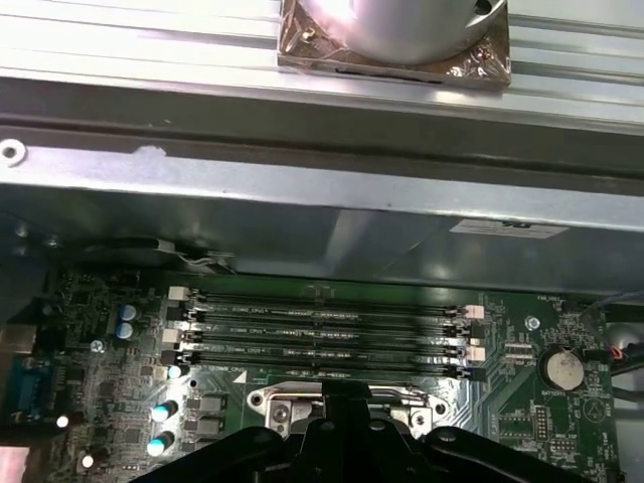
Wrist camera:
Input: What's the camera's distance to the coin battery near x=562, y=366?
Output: 210 mm
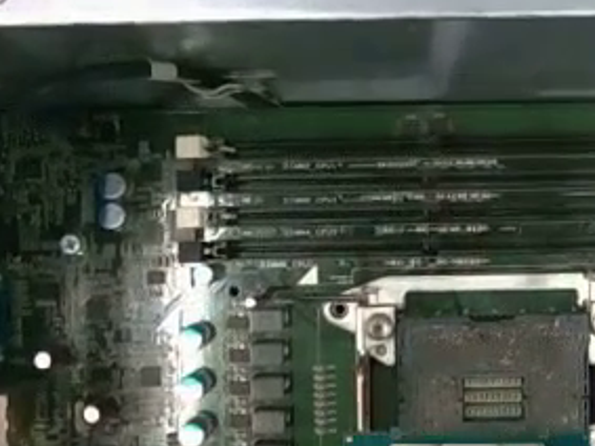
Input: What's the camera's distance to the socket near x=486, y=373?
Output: 252 mm
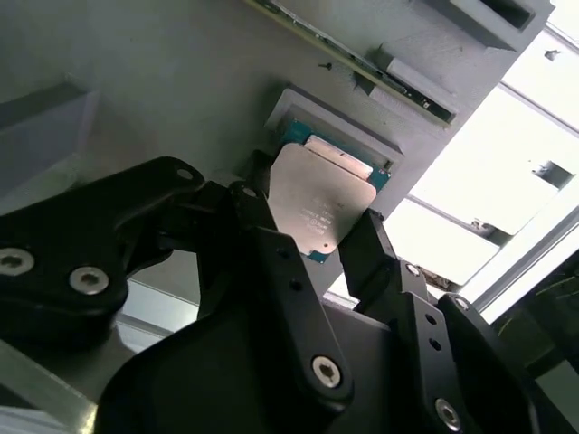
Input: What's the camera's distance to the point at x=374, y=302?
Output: 119 mm
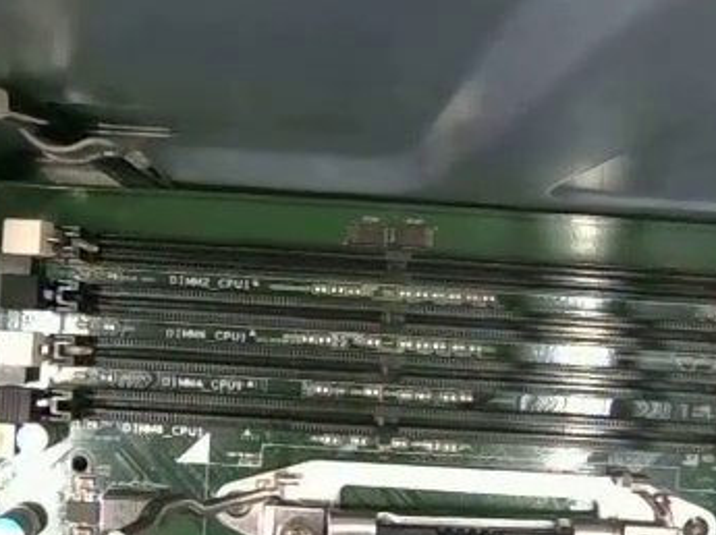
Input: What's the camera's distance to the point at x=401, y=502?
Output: 165 mm
